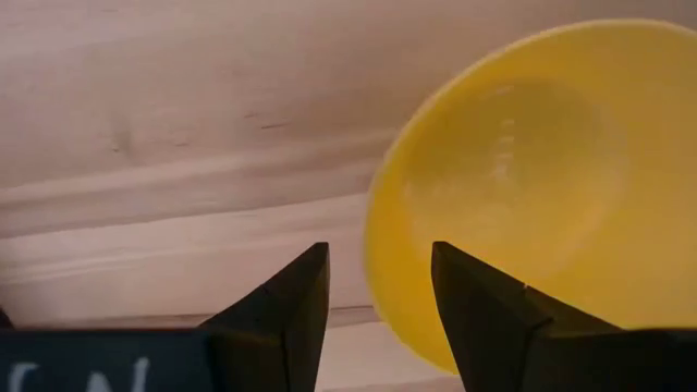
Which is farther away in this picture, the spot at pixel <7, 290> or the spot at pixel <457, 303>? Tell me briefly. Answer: Farther: the spot at pixel <7, 290>
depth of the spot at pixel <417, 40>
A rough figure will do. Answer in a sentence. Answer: It's about 12 centimeters away.
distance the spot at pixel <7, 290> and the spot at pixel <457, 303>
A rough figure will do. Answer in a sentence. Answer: The distance is about 21 centimeters.
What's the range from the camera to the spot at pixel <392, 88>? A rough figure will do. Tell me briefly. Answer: 13 centimeters.
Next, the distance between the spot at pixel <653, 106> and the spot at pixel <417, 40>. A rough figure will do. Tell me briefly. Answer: Straight line: 8 centimeters.
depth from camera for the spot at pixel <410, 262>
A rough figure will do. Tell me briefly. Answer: 15 centimeters, roughly.
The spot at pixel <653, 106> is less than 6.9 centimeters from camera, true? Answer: No
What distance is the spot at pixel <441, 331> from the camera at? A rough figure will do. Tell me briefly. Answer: Maybe 13 centimeters.
